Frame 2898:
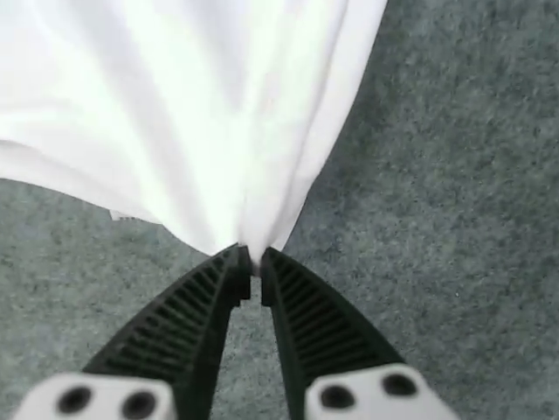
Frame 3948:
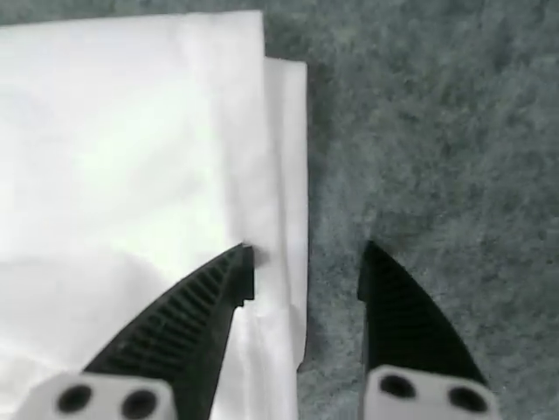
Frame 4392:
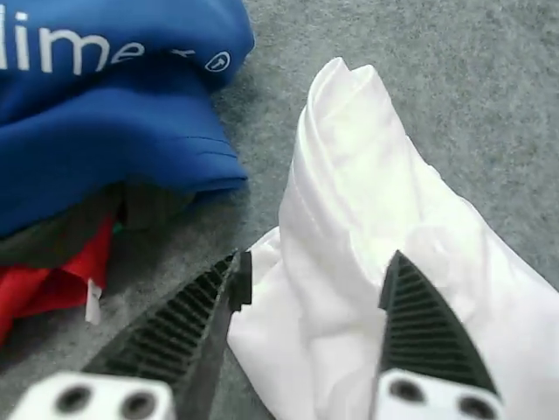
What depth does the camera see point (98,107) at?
5 in
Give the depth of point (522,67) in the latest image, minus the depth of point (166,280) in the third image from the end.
2 in
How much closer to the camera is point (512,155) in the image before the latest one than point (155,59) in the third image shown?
2 in
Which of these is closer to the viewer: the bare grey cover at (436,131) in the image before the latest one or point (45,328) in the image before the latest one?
the bare grey cover at (436,131) in the image before the latest one
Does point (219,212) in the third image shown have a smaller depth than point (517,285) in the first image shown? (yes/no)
no
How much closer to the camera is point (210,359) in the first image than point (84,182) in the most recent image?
2 in
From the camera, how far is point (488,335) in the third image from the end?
6 in
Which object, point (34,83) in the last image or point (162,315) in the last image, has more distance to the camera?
point (34,83) in the last image
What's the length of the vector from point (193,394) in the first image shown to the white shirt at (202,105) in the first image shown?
3 in
